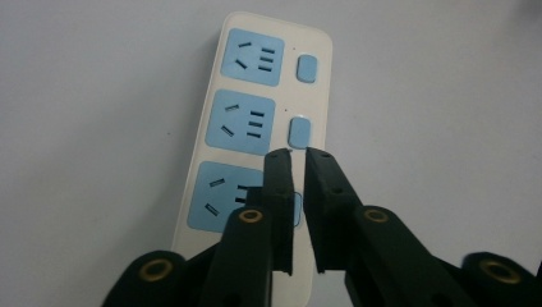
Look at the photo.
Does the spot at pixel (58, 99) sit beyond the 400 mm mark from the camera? No
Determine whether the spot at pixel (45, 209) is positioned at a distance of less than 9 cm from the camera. No
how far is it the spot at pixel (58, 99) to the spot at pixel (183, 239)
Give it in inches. 5 in
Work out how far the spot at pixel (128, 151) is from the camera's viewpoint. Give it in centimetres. 17 cm
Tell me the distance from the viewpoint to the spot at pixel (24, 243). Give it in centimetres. 15 cm
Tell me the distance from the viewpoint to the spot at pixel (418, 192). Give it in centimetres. 19 cm
